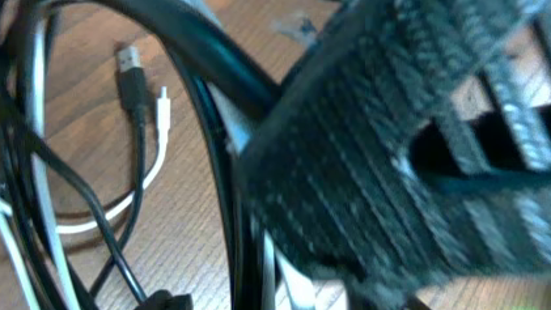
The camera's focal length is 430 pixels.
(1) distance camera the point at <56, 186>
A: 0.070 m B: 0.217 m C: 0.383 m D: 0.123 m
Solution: B
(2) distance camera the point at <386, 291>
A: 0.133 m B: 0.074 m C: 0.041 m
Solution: C
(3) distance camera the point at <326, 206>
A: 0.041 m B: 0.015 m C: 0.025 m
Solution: A
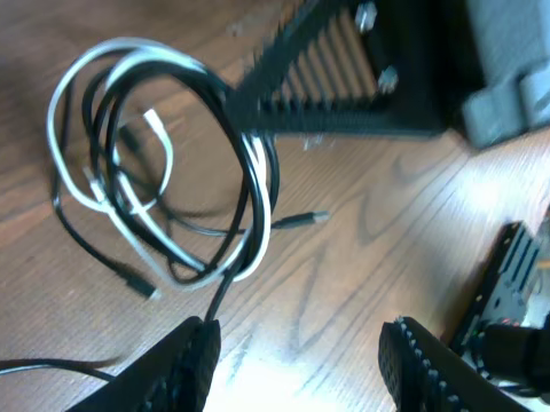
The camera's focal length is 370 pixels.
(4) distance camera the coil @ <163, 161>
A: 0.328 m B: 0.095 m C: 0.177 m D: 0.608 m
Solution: A
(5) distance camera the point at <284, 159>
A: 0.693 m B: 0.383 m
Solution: B
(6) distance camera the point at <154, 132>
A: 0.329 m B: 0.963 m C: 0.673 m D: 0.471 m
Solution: A
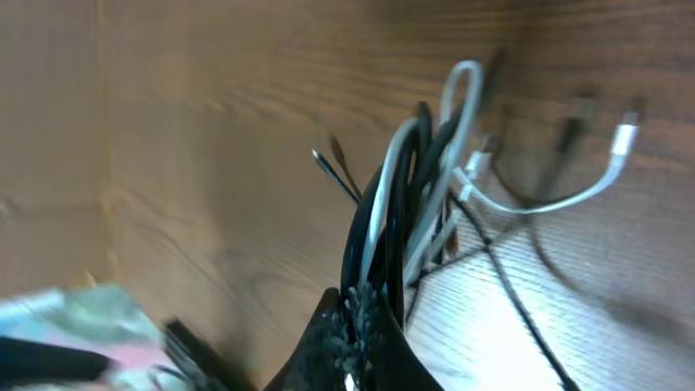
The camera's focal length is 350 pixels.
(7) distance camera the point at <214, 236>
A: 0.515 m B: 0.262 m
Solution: A
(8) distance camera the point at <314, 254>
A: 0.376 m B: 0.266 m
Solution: A
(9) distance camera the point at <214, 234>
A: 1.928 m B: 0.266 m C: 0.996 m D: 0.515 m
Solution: D
